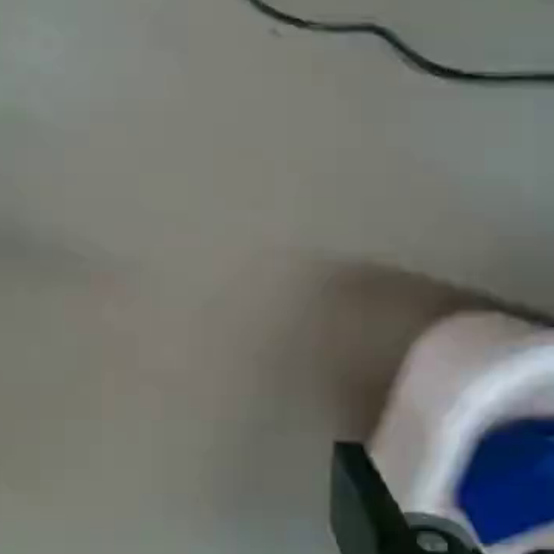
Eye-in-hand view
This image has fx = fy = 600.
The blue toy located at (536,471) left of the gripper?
No

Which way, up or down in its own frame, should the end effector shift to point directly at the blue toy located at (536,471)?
Down

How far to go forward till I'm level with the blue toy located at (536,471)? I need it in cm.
21.7 cm

